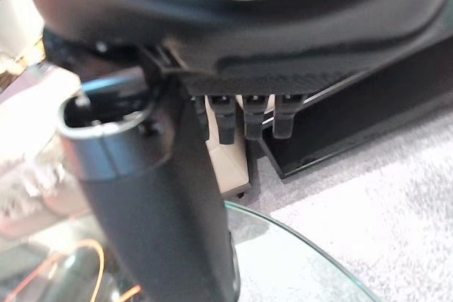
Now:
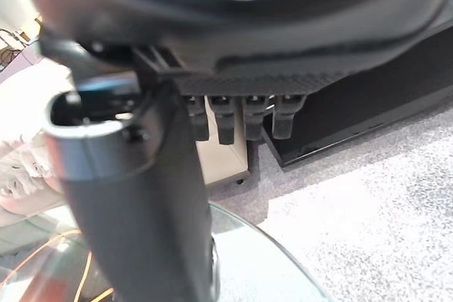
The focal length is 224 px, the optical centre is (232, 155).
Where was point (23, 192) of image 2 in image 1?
[21, 213]
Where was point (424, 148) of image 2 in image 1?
[419, 155]
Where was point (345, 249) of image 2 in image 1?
[351, 257]
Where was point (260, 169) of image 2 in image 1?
[260, 182]
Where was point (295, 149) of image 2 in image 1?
[294, 161]
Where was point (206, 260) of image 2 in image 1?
moved
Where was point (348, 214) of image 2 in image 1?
[351, 222]
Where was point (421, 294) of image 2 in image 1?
[431, 297]
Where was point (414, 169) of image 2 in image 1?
[412, 175]
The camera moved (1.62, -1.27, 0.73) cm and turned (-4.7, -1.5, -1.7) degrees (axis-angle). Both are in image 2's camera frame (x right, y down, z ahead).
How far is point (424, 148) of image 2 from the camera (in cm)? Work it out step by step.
In image 1: (419, 155)
Lens distortion: small
Corrected for the turn = (419, 155) rotated by (4.7, 1.5, 1.7) degrees = (430, 142)
Disparity in x = 430 - 424 = 6 px, too small to triangulate
Depth by eye ≈ 45.1 cm
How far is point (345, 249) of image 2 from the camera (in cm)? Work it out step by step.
In image 1: (351, 257)
Lens distortion: small
Corrected for the turn = (351, 257) rotated by (4.7, 1.5, 1.7) degrees = (352, 240)
Disparity in y = 240 - 249 = -9 px, too small to triangulate
Depth by eye ≈ 40.8 cm
